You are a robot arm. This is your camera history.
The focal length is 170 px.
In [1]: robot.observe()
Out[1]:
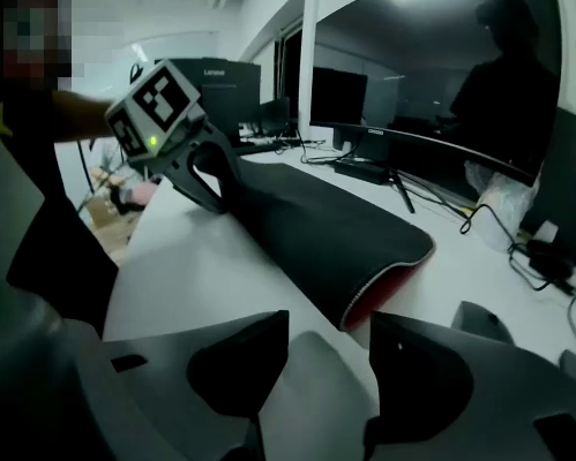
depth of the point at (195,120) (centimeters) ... 18.1
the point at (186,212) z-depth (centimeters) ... 27.5
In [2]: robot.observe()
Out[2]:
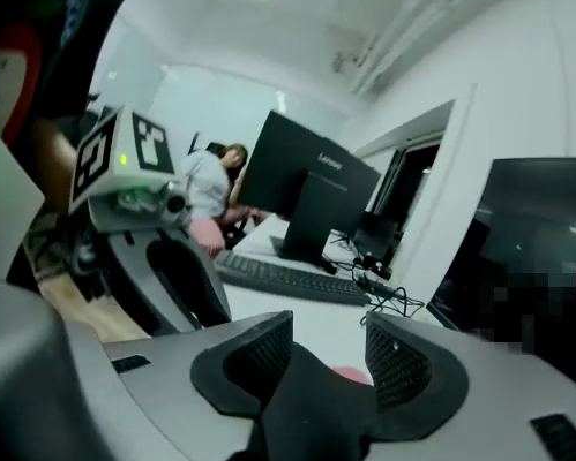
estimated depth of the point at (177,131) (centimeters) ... 261.4
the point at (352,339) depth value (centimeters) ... 30.7
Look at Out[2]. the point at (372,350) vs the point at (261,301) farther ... point at (261,301)
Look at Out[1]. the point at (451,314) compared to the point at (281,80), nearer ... point at (451,314)
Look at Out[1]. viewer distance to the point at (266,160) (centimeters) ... 54.5
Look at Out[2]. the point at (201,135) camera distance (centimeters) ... 264.9
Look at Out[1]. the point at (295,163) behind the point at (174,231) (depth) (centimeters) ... 26.9
